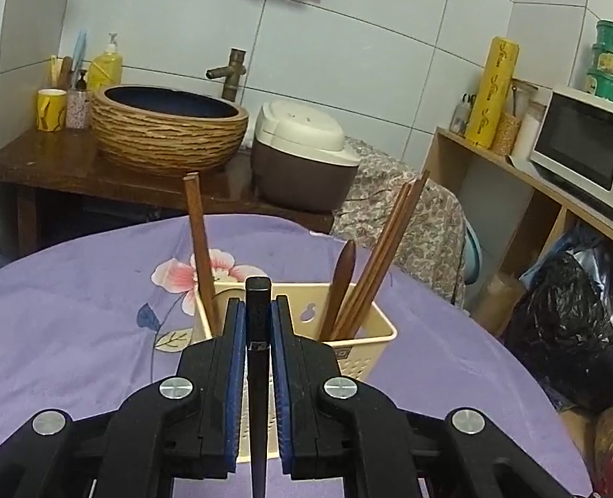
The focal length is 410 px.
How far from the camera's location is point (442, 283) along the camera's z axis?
1093mm

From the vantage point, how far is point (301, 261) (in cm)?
66.2

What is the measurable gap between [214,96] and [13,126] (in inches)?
21.90

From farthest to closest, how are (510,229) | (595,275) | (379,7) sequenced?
(510,229) → (379,7) → (595,275)

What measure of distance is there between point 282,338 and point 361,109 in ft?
4.24

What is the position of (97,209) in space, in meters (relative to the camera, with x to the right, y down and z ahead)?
(-0.570, -0.100, 1.022)

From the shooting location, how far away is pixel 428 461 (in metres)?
0.07

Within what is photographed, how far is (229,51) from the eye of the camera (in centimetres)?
109.9

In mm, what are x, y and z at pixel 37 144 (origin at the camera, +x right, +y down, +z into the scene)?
(-641, -240, 813)

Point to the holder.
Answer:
(363, 336)

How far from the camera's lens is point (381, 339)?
0.966ft

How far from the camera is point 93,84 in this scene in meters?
0.97

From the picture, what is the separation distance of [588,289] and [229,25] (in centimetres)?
116.3

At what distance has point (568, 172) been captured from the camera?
3.069 feet

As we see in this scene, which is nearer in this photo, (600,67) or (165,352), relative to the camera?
(165,352)

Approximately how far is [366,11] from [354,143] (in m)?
0.43

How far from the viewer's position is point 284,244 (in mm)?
695

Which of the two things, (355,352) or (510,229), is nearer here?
(355,352)

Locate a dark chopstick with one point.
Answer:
(259, 425)
